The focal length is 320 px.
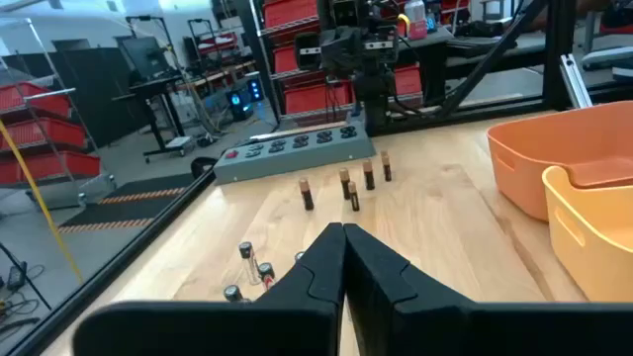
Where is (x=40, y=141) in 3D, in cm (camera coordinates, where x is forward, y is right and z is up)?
(316.4, -278.7, 39.4)

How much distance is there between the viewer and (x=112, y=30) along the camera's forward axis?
184.53 inches

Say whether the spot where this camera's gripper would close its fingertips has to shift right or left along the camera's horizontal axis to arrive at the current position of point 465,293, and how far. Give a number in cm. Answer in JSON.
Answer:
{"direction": "right", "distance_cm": 12.6}

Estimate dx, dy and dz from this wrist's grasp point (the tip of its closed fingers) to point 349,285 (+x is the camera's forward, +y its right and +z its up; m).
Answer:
(-0.018, -0.001, -0.011)

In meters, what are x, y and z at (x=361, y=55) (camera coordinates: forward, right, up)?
(0.531, 0.071, 0.208)

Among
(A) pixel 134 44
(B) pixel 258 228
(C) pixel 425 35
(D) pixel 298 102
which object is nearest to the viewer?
(B) pixel 258 228

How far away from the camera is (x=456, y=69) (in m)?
1.135

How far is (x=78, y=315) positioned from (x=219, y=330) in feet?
1.540

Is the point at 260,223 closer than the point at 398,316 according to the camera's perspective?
No

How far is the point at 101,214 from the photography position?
3.129 metres

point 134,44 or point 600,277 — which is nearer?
point 600,277

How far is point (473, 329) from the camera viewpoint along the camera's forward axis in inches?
1.42

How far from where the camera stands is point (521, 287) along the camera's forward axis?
0.287 metres

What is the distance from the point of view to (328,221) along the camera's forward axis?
464 mm

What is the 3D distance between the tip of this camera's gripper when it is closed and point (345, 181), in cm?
38.4

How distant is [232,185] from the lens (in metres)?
0.675

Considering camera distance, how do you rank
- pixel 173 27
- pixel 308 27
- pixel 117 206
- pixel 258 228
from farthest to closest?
pixel 173 27 > pixel 117 206 > pixel 308 27 > pixel 258 228

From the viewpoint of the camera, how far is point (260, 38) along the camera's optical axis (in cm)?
280.3

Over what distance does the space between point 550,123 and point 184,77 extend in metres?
4.773

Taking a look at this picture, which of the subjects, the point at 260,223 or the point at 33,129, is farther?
the point at 33,129

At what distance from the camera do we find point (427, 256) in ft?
1.155

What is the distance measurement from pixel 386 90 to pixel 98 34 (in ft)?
17.820

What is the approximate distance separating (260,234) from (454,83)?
1049mm

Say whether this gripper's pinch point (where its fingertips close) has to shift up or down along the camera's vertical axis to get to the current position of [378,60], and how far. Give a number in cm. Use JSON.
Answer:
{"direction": "up", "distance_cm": 22.3}

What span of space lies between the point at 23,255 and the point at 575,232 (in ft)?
11.852

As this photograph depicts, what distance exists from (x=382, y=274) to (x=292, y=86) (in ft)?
9.900

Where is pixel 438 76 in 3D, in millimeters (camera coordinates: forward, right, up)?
(1182, 444, 388)
